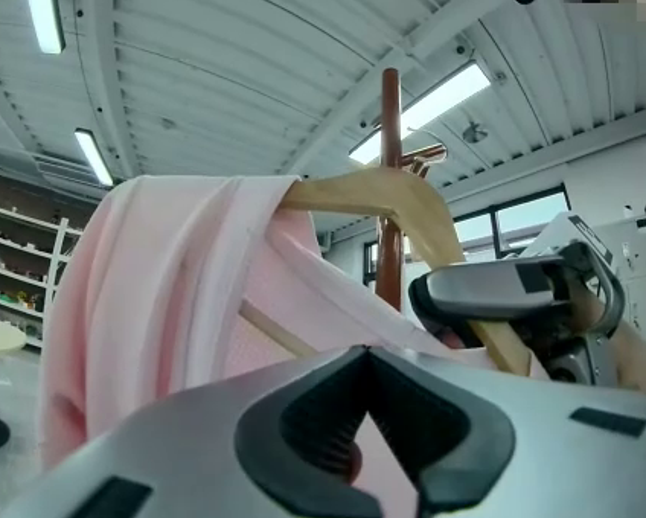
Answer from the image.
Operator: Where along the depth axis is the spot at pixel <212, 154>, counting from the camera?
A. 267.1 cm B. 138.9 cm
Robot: A.
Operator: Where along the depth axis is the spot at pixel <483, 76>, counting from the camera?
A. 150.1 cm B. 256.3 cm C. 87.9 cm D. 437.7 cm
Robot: C.
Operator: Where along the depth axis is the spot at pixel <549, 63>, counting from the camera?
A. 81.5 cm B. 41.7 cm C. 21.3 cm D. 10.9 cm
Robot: A.
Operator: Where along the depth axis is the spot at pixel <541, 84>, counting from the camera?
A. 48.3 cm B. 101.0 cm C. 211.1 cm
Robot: B.
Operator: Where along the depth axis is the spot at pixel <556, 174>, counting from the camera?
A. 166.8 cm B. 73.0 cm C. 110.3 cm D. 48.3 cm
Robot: A.
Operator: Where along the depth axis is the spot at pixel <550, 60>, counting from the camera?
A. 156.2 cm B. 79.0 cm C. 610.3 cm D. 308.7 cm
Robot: B.
